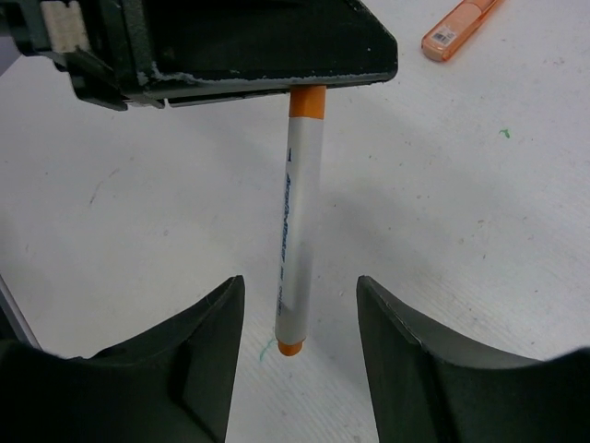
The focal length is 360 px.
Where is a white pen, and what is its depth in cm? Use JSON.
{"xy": [296, 231], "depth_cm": 12.9}
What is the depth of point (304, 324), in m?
0.14
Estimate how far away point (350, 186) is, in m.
0.28
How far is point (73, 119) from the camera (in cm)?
38.8
